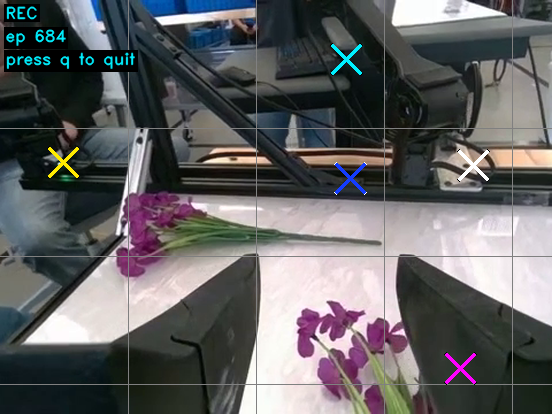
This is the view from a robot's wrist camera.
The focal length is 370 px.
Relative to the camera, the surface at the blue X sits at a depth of 21 inches.
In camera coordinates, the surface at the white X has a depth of 20 inches.
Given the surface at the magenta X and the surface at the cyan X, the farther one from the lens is the surface at the cyan X.
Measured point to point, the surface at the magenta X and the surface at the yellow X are 28 inches apart.
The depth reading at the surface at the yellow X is 26 inches.
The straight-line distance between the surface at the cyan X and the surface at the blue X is 15 inches.
